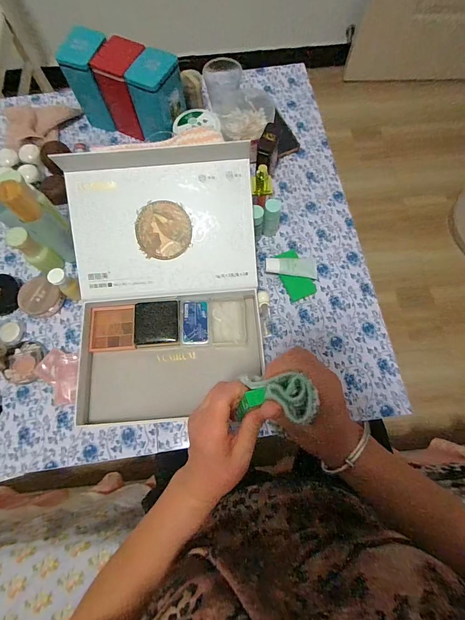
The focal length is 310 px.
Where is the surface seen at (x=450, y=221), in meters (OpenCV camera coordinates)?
(0.905, -0.368, 1.294)

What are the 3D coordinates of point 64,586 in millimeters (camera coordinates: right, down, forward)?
(-254, 418, 472)

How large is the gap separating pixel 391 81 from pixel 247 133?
1.404m

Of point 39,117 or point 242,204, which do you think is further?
point 39,117

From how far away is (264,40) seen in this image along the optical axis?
1766 mm

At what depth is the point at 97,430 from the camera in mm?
483

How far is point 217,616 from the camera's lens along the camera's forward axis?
0.651 ft

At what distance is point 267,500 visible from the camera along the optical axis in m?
0.357

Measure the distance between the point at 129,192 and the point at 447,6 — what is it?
165.0 cm

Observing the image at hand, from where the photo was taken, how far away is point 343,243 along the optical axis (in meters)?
0.580

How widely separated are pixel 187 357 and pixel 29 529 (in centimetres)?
41.9

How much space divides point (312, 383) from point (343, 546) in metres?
0.126

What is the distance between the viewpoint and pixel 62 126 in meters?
0.674

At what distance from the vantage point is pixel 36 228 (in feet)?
1.600

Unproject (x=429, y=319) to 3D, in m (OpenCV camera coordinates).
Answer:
(0.756, 0.037, 1.196)

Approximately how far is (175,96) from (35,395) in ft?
1.915

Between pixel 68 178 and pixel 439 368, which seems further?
pixel 439 368

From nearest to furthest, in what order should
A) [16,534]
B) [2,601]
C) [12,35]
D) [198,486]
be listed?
[198,486] → [2,601] → [16,534] → [12,35]

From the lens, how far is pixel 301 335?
526 millimetres

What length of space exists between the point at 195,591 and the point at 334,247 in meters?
0.524

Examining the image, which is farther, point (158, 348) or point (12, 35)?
point (12, 35)

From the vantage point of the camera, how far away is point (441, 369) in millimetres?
1172

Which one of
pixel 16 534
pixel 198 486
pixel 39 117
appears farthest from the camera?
pixel 39 117
